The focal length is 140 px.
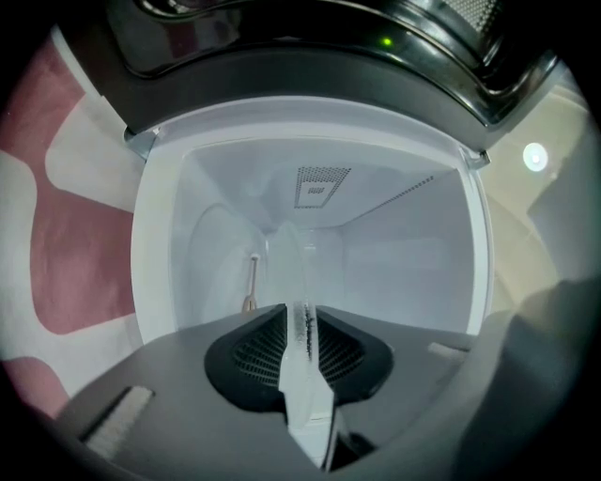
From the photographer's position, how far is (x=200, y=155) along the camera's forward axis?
0.06m

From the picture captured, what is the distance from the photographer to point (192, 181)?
0.199 ft

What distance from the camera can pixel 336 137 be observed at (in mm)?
57

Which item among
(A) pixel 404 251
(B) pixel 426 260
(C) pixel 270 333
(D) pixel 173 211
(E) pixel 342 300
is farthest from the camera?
(E) pixel 342 300

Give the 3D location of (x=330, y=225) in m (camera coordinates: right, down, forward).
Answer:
(0.065, -0.028, 0.290)

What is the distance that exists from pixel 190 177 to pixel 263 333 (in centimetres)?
9.6

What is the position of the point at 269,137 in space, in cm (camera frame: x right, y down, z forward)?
(-1.3, -4.6, 5.5)

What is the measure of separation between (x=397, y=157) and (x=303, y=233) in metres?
0.24

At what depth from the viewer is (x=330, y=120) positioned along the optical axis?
5.6 centimetres

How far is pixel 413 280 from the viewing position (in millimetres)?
126

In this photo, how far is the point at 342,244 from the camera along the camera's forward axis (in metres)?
0.30

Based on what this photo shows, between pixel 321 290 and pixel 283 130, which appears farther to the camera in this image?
pixel 321 290

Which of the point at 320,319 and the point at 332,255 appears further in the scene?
the point at 332,255

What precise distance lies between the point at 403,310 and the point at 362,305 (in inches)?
4.15

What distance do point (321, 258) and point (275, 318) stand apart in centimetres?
21.8

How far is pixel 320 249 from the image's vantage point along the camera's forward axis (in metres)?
0.30

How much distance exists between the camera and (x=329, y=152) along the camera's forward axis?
69mm

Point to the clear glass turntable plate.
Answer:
(289, 258)
